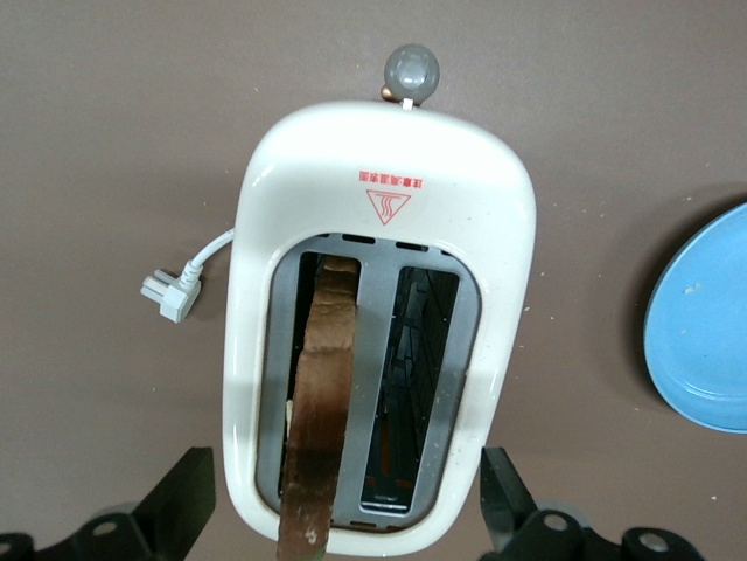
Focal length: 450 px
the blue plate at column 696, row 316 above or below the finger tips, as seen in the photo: above
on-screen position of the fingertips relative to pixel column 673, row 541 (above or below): above
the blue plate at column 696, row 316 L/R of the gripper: right
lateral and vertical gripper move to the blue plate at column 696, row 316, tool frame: right by 261 mm; up by 21 mm
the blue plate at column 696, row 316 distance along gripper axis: 191 mm
